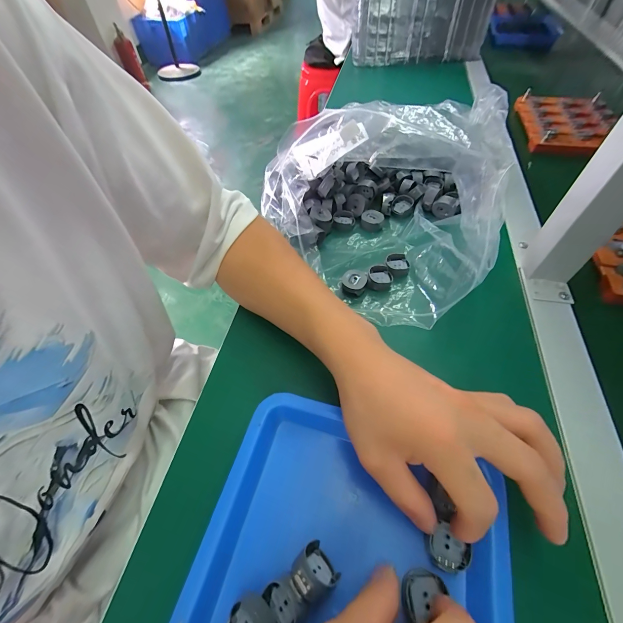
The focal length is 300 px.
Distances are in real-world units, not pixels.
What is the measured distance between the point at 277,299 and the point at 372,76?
2.503ft

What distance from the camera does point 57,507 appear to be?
0.698ft

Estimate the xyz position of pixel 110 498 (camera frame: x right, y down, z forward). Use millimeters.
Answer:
(-162, 151, 242)

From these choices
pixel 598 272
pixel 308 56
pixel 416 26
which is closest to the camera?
pixel 598 272

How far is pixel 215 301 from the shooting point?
1.212 metres

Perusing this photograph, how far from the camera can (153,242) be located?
25.2cm

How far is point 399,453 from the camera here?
17.5 centimetres

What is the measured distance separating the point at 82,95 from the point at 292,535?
1.030ft

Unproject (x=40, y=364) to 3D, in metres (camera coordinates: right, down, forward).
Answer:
(-0.169, 0.033, 0.186)

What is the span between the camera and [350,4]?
1.111 meters

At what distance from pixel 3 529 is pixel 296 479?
179 mm

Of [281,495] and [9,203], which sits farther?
[281,495]

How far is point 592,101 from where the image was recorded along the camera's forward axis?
1.704 ft

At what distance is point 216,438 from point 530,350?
32.6 centimetres

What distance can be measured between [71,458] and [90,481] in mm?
29

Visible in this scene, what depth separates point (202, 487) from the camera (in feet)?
0.832

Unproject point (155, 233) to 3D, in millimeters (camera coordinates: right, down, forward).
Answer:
(-129, -64, 247)

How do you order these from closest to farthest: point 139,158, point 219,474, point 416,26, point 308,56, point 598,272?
point 139,158 → point 219,474 → point 598,272 → point 416,26 → point 308,56

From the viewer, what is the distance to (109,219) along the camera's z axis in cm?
20.3

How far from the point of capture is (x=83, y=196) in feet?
0.604

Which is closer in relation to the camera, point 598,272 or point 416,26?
point 598,272

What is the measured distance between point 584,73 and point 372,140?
0.755 metres

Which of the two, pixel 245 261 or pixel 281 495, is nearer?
pixel 281 495
